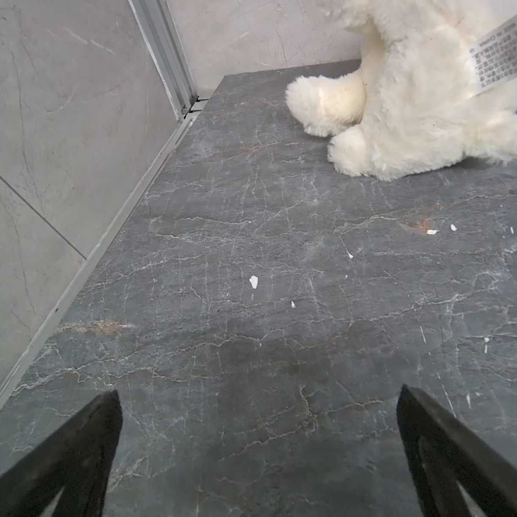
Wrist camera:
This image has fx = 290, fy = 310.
Q1. What's the along-axis gap between the gripper tips and the white plush dog at (x=424, y=94)?
A. 28.0cm B. 19.6cm C. 39.8cm D. 13.8cm
A1. D.

Q2. how much do we translate the arm in the plane perpendicular to the gripper's axis to target the white plush dog at (x=424, y=94)
A. right 10.3cm, up 8.7cm B. right 10.3cm, down 8.7cm C. left 10.3cm, up 8.7cm D. left 10.3cm, down 8.7cm
A2. A.

